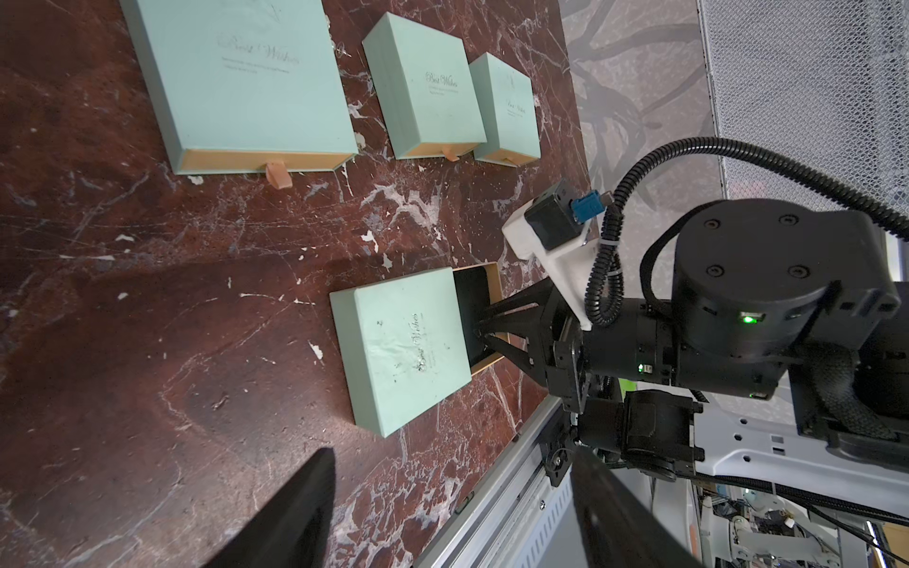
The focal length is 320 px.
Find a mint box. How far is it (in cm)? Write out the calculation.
Pixel: (402, 346)
Edges: (390, 279), (418, 415)
Apparent size = √((418 − 390)² + (415 − 279)²) = 139 px
Real size ≈ 9.1 cm
Distance = focal length × real size / apparent size = 320 × 9.1 / 139 = 20.9 cm
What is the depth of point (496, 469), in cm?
33.8
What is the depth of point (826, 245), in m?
0.13
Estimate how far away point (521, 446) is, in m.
0.37
